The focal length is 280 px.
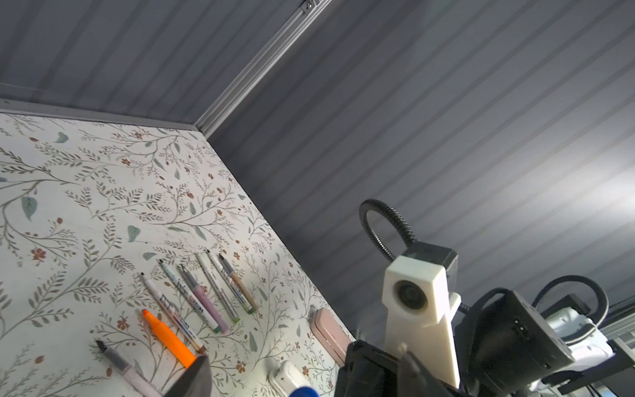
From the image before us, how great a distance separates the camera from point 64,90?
0.445 m

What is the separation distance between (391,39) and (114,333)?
0.767 m

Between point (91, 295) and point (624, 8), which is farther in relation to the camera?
point (624, 8)

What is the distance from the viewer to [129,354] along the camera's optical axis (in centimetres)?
30.5

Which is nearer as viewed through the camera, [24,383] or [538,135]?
[24,383]

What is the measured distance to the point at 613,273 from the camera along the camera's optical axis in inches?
27.21

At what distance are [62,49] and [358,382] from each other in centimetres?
54.6

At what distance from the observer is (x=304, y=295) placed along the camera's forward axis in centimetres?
69.7

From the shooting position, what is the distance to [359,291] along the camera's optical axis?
824mm

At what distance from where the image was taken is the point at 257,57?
755 millimetres

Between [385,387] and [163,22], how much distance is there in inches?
22.86

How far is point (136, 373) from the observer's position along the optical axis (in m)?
0.290

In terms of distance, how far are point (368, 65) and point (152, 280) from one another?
65.4cm

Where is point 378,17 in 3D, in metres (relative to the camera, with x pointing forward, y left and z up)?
(0.709, -0.146, 0.411)

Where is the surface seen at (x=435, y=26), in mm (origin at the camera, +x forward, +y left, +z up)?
(688, -275, 377)

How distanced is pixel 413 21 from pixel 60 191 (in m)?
0.763

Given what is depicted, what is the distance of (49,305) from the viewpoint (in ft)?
0.889

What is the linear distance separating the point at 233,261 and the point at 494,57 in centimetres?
71.9

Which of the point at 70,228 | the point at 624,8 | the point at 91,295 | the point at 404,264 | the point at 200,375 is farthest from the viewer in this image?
the point at 624,8

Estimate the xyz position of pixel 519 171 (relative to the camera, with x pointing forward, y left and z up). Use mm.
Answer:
(698, -479, 59)

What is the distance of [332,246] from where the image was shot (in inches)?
32.29

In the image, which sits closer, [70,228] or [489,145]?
[70,228]

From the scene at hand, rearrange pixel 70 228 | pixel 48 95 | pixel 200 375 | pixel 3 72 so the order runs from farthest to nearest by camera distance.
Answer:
pixel 48 95
pixel 3 72
pixel 70 228
pixel 200 375
